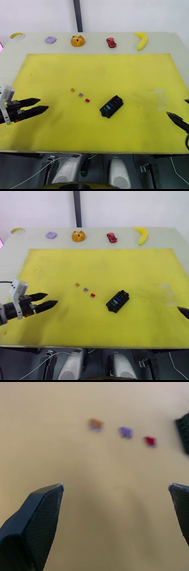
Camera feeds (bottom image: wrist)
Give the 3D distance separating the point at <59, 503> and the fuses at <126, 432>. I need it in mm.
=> Straight line: 173 mm.
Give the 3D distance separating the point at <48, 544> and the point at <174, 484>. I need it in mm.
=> Straight line: 79 mm.
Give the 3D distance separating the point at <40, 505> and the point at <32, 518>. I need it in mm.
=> Straight line: 7 mm.
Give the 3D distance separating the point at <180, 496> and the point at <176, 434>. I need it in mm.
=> Straight line: 241 mm.
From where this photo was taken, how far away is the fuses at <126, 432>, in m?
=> It's 0.230 m away.
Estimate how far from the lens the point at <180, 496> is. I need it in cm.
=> About 8.6 cm.
